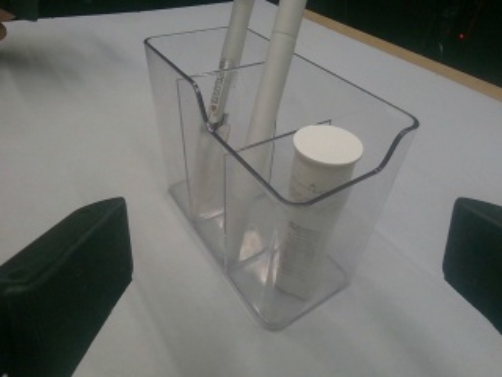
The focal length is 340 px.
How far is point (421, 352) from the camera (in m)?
0.16
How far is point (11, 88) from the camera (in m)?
0.33
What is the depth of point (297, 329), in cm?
16.8
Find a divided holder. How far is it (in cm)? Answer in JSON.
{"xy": [229, 184], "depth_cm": 13.8}
